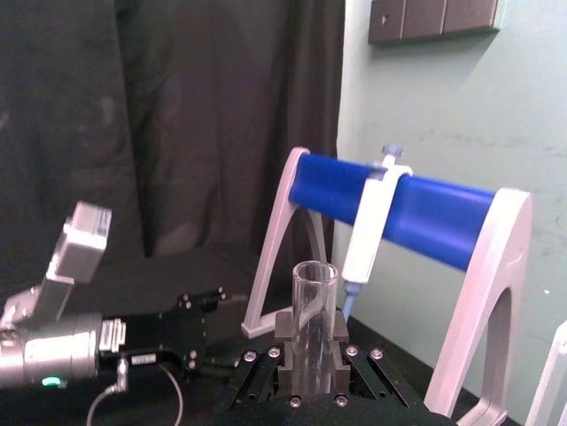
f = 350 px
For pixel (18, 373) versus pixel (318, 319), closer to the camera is pixel (318, 319).
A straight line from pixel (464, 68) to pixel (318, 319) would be 690 mm long.
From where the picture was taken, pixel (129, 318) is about 338 mm away.
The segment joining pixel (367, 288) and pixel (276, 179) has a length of 398 mm.
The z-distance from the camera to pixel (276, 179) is 855 mm.
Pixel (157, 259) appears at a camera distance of 748 mm.
